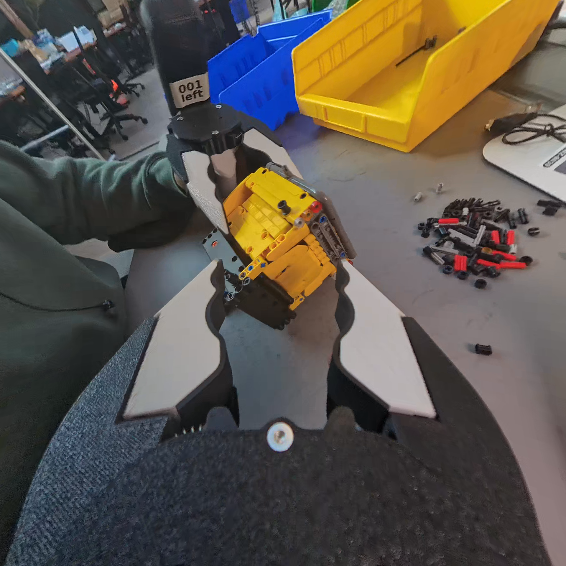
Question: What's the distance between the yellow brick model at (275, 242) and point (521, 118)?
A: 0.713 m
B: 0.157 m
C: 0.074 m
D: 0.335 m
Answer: D: 0.335 m

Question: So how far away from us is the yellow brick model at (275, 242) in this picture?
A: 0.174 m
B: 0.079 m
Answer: A: 0.174 m

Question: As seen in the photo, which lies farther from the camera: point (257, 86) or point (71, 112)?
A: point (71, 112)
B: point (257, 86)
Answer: A: point (71, 112)

